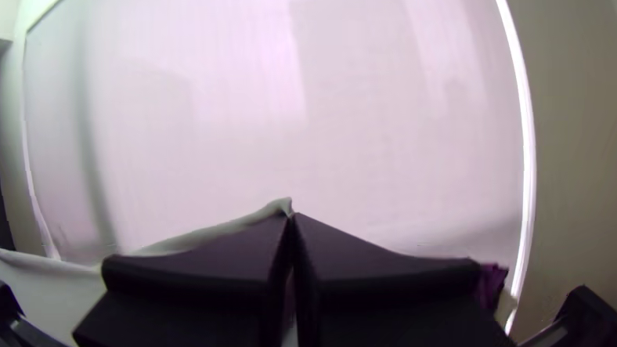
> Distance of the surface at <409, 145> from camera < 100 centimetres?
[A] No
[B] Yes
[B] Yes
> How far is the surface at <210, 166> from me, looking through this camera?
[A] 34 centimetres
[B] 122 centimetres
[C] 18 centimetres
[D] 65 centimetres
[D] 65 centimetres
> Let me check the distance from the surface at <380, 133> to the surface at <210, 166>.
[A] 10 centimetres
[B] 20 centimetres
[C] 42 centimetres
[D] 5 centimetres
[C] 42 centimetres
